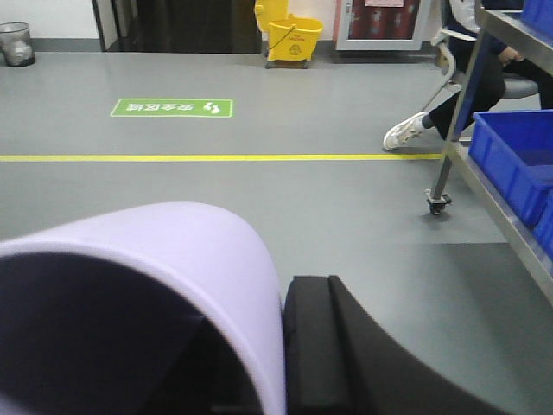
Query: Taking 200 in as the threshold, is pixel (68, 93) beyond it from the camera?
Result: no
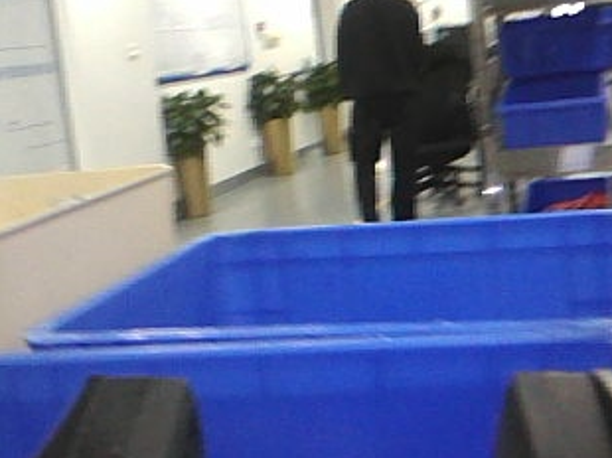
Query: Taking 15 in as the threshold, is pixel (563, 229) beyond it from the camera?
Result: yes
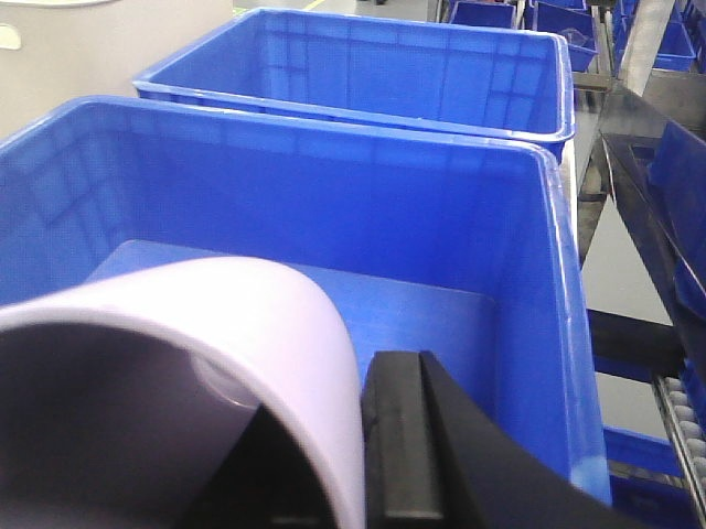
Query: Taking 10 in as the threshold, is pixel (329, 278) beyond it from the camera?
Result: yes
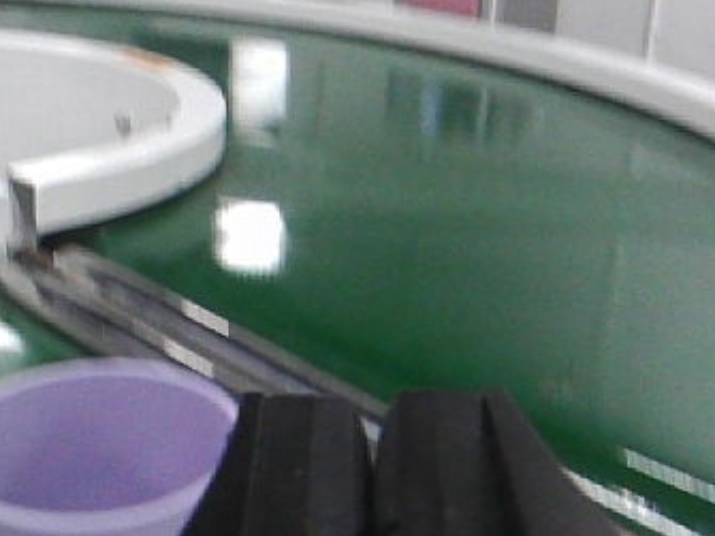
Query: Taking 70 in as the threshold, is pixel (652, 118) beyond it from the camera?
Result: no
